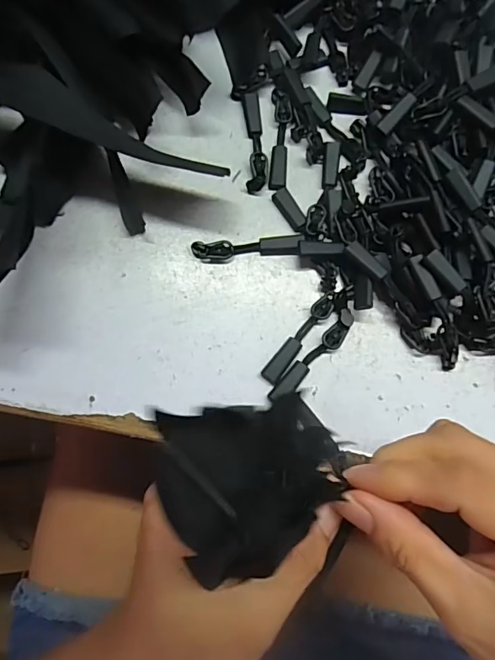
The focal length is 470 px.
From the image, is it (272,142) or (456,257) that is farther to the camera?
(272,142)

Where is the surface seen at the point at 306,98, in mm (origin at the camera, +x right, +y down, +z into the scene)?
(32, -126, 257)

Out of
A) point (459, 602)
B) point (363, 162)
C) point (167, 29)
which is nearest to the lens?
point (459, 602)

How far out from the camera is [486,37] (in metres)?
0.255

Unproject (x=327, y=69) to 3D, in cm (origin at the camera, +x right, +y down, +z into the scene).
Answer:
(4.6, -15.0, 27.1)

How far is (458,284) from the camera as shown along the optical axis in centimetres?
22.4

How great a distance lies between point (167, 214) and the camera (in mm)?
254

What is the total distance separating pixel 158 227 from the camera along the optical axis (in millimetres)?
252

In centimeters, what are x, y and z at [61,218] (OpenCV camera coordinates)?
(-10.1, -6.0, 25.5)

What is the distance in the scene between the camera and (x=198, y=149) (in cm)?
26.1

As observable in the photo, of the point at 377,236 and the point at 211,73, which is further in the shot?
the point at 211,73

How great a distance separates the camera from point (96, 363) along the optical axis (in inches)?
9.40

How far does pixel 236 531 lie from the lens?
0.400 feet

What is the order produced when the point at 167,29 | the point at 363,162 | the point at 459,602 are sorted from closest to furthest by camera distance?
1. the point at 459,602
2. the point at 167,29
3. the point at 363,162

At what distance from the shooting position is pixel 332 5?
0.875 ft

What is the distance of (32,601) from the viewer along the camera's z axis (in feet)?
1.170

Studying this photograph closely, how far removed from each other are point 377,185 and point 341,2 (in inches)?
4.44

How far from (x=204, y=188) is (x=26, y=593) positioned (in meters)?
0.338

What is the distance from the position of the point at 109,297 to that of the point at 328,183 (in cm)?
13.1

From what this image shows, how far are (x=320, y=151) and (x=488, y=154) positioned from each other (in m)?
0.087

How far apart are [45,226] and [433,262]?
0.658ft

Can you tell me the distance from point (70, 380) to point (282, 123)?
0.585 ft

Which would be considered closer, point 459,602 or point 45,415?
point 459,602
